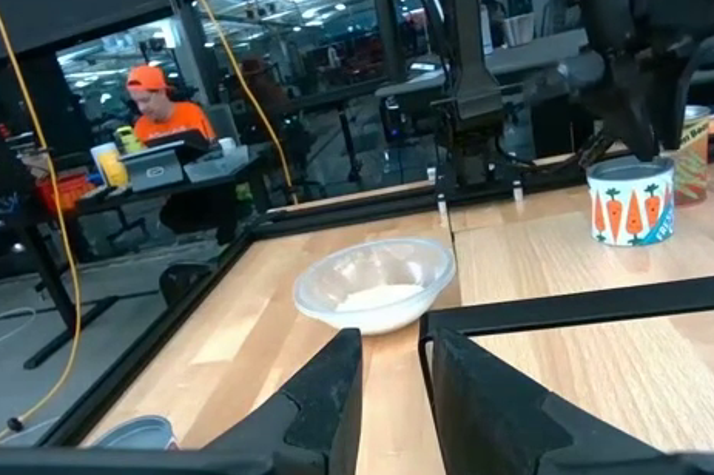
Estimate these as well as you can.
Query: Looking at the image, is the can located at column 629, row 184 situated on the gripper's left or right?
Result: Right.
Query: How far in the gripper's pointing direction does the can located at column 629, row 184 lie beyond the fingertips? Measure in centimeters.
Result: About 28.7 cm.
